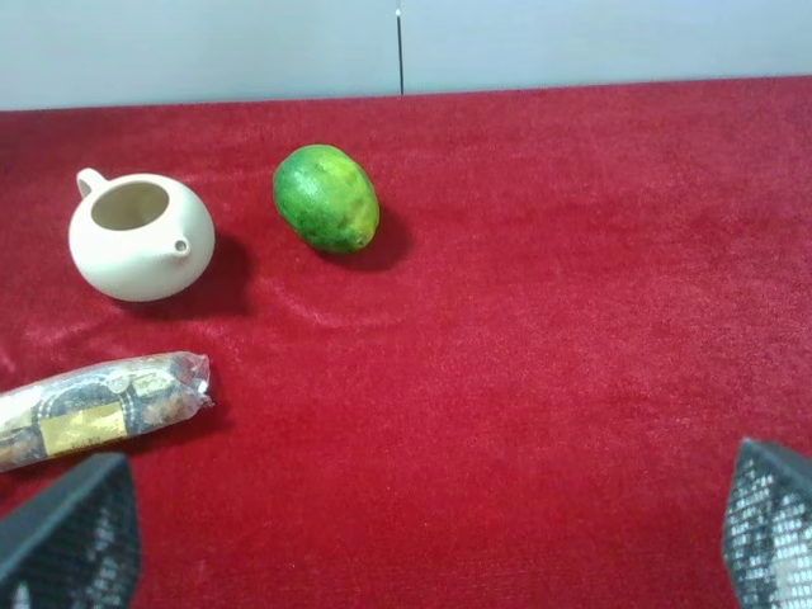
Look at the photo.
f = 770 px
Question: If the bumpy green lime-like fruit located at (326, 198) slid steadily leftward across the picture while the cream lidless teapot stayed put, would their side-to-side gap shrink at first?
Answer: yes

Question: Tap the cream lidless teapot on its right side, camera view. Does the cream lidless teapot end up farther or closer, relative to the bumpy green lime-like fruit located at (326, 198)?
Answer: farther

